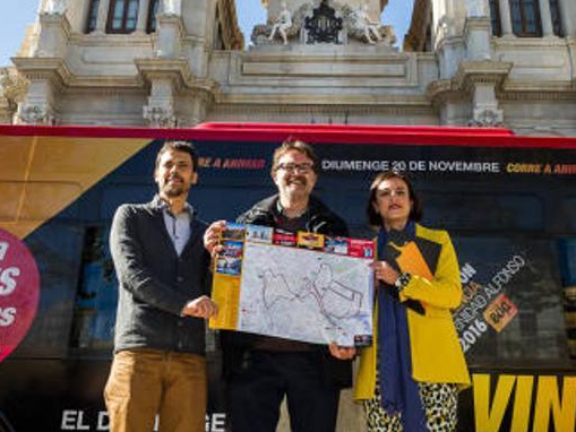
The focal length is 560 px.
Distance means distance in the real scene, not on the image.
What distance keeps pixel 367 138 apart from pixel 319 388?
89.5 inches

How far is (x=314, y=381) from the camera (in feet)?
10.3

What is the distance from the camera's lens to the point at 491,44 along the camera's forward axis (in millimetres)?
17909

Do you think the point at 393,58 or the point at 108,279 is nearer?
the point at 108,279

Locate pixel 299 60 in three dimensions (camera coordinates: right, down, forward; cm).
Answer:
(40, -525, 1915)

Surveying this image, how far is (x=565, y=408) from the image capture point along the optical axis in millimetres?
3759

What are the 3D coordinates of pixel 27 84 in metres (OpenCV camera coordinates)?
(-7.85, -3.98, 17.54)

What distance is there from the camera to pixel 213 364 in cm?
403

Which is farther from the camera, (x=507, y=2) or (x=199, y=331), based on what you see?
(x=507, y=2)

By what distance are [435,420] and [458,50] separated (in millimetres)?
17128

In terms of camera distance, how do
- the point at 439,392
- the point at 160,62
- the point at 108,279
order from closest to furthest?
1. the point at 439,392
2. the point at 108,279
3. the point at 160,62

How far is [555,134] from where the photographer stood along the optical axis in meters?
16.7

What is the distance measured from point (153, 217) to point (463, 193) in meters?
2.43

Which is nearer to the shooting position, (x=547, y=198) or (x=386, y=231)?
(x=386, y=231)

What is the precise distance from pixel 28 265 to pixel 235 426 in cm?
219

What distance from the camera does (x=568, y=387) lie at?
150 inches

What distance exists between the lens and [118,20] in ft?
67.6

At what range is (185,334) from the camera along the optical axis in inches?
124

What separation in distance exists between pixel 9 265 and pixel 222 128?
198cm

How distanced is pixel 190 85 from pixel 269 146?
13.4m

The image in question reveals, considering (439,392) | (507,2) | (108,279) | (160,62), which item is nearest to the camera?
(439,392)

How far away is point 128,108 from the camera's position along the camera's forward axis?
699 inches

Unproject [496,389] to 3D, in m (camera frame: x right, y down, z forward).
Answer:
(1.45, 1.21, 3.83)
